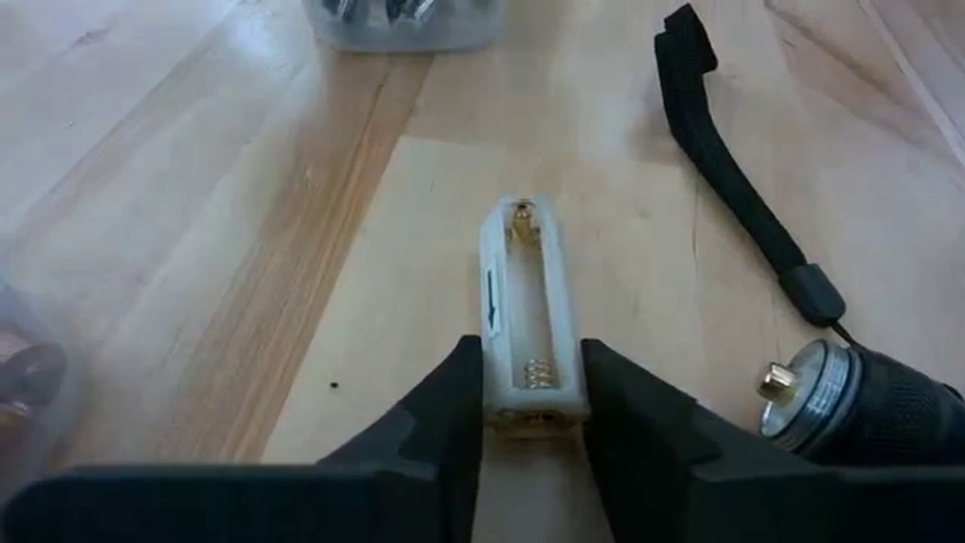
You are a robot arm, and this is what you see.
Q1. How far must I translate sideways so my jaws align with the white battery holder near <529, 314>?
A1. 1 mm left

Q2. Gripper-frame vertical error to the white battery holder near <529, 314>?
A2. 12 mm up

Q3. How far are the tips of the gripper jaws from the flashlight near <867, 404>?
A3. 64 mm

